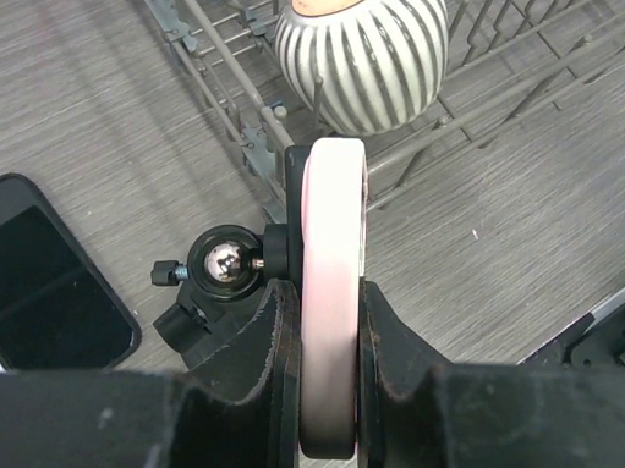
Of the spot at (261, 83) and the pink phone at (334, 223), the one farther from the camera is the spot at (261, 83).
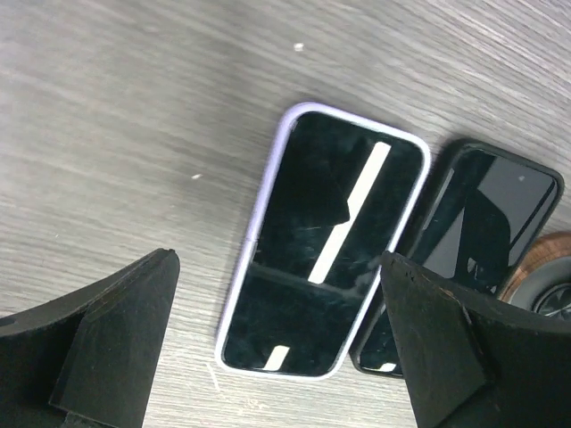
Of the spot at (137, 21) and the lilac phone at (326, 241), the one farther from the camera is the lilac phone at (326, 241).
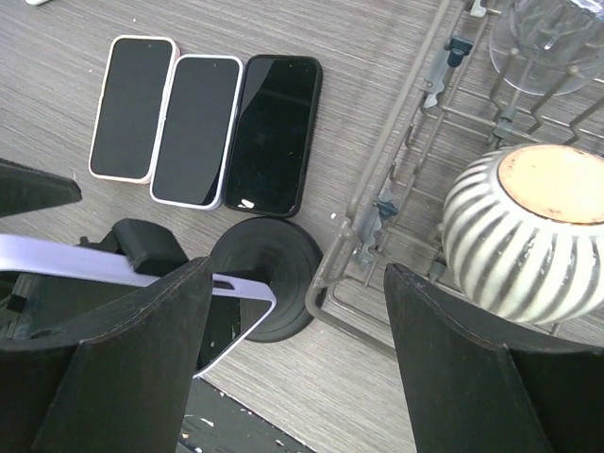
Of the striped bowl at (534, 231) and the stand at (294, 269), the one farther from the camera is the stand.
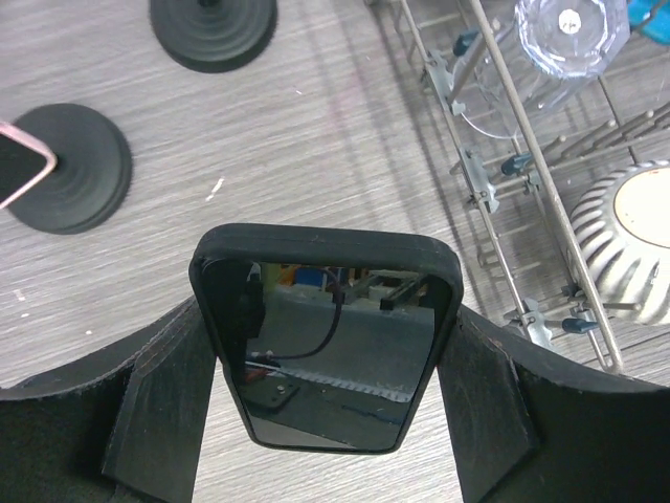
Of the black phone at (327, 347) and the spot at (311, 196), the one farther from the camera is the spot at (311, 196).
